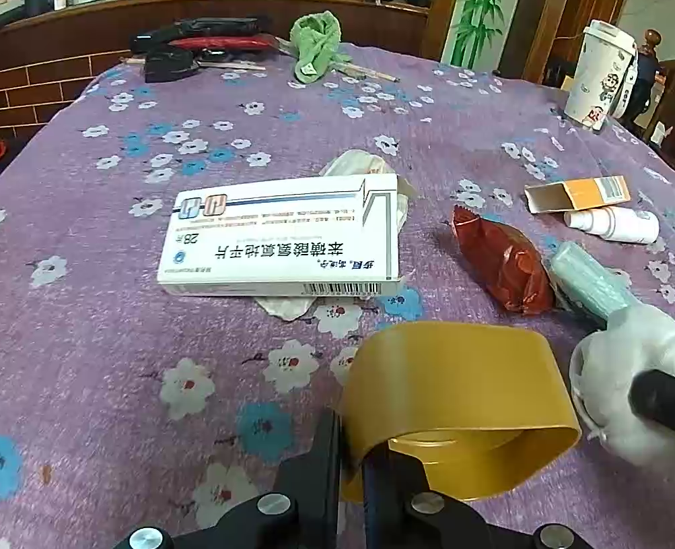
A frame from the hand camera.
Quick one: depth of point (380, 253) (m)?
0.170 m.
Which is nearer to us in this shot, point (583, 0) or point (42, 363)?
Point (42, 363).
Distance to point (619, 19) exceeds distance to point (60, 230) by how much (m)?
3.146 m.
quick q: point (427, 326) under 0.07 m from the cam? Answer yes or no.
No.
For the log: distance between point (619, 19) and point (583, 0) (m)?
0.513 m.
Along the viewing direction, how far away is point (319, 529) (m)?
0.070 m.
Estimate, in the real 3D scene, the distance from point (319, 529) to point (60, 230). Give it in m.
0.234 m.
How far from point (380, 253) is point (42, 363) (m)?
0.159 m.
